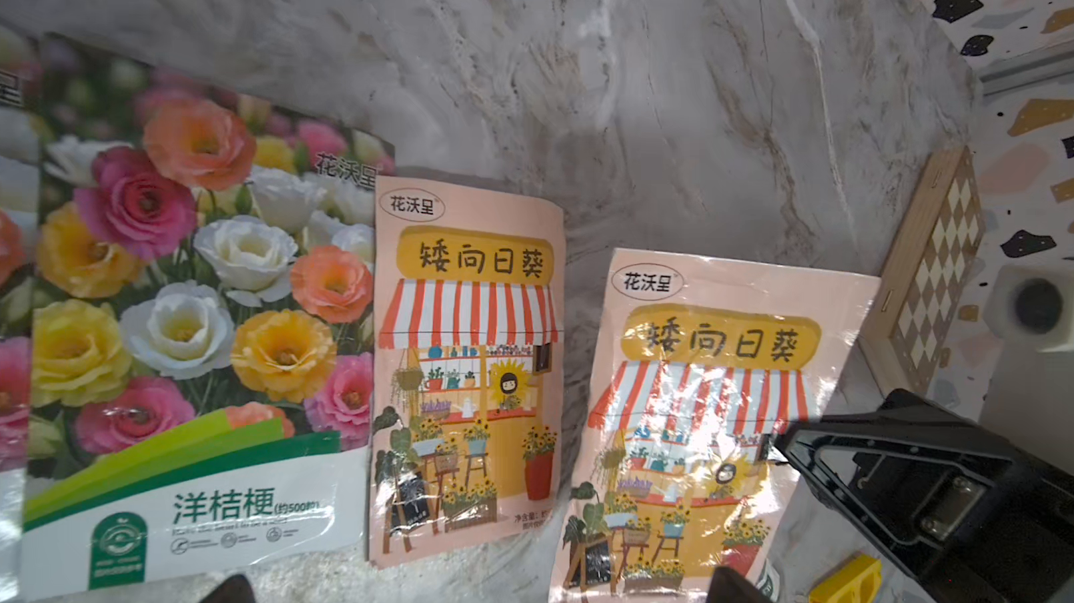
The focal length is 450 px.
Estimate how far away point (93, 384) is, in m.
0.154
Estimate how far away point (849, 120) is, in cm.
41.1
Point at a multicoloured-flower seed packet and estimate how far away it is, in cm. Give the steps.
Pixel: (205, 292)
Edges: (201, 569), (217, 87)
Size in the image = sqrt((217 - 201)^2 + (569 - 87)^2) = 482 px
Physical size ≈ 17.2 cm
Distance = focal length * physical size / size in the image = 450 * 17.2 / 482 = 16.1 cm
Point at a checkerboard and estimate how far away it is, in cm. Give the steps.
Pixel: (938, 236)
Edges: (885, 392), (966, 149)
Size in the image = sqrt((966 - 885)^2 + (392 - 149)^2) = 256 px
Physical size ≈ 27.1 cm
Distance = focal length * physical size / size in the image = 450 * 27.1 / 256 = 47.6 cm
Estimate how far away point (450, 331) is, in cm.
21.8
